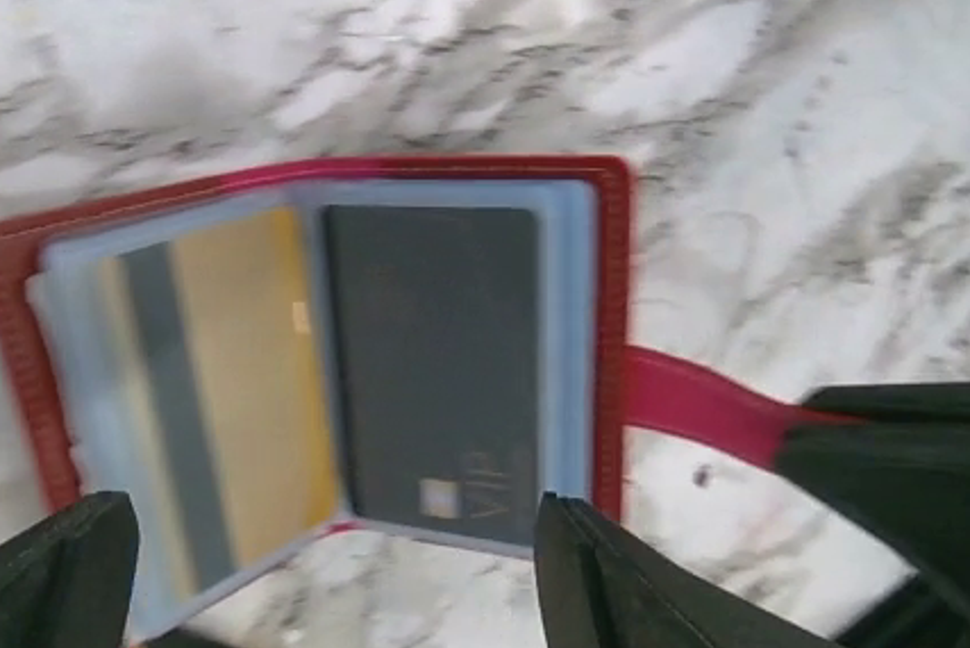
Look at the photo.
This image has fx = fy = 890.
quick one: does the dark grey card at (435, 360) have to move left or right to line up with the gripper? Left
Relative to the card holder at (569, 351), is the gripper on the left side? Yes
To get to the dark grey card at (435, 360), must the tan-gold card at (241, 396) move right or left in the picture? Right
